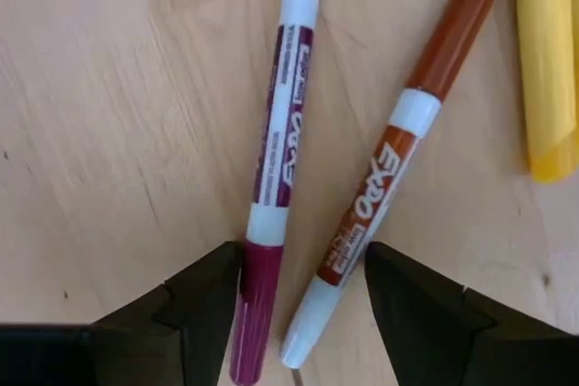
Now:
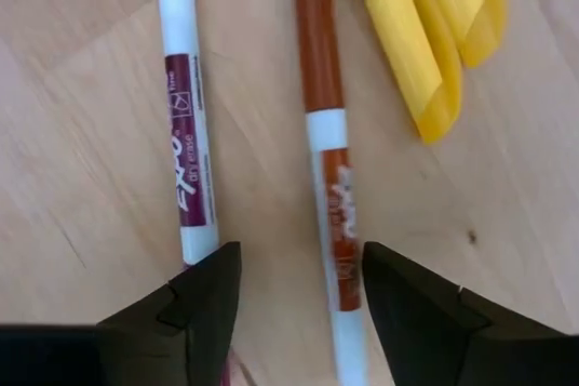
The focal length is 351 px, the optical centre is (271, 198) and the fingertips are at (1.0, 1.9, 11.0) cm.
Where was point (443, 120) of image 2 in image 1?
[563, 166]
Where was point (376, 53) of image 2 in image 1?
[507, 65]
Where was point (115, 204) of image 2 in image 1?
[207, 165]
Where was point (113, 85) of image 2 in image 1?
[239, 41]
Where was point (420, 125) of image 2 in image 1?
[535, 164]
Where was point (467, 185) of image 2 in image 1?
[555, 229]
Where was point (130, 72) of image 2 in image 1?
[259, 32]
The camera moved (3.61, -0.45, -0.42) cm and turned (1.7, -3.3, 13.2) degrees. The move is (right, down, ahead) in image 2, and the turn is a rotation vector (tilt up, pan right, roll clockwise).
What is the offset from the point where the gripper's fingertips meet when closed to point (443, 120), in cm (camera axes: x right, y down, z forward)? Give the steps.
Match in image 1: (563, 166)
Lens distortion: small
Corrected for the turn = (563, 166) rotated by (-1.7, 3.3, -13.2) degrees = (582, 104)
Parallax in x = 582 − 443 = 139 px
Pixels from centre = 582 − 271 = 311 px
Depth = (focal length × move right − pixels from centre × move ahead) / parallax = (351 × 3.61 − 311 × (-0.42)) / 139 = (1267.11 − (-130.62)) / 139 = 1397.73 / 139 = 10.1 cm
Right of the camera = (x − centre x) × depth / focal length = (443 − 271) × 10.1 / 351 = 4.9 cm
Down from the camera = (y − centre y) × depth / focal length = (120 − 198) × 10.1 / 351 = -2.2 cm
Offset = (right, down, depth) − fingertips = (4.9, -2.2, 10.1) − (1.0, 1.9, 11.0) = (3.9, -4.1, -0.9) cm
Between the fingers? no
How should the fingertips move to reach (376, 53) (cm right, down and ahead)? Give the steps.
Match in image 1: (507, 65)
Lens distortion: small
Corrected for the turn = (507, 65) rotated by (-1.7, 3.3, -13.2) degrees = (497, 18)
Parallax in x = 497 − 376 = 121 px
Pixels from centre = 497 − 271 = 226 px
Depth = (focal length × move right − pixels from centre × move ahead) / parallax = (351 × 3.61 − 226 × (-0.42)) / 121 = (1267.11 − (-94.92)) / 121 = 1362.03 / 121 = 11.3 cm
Right of the camera = (x − centre x) × depth / focal length = (376 − 271) × 11.3 / 351 = 3.4 cm
Down from the camera = (y − centre y) × depth / focal length = (53 − 198) × 11.3 / 351 = -4.7 cm
Offset = (right, down, depth) − fingertips = (3.4, -4.7, 11.3) − (1.0, 1.9, 11.0) = (2.4, -6.6, 0.3) cm
Between the fingers? no
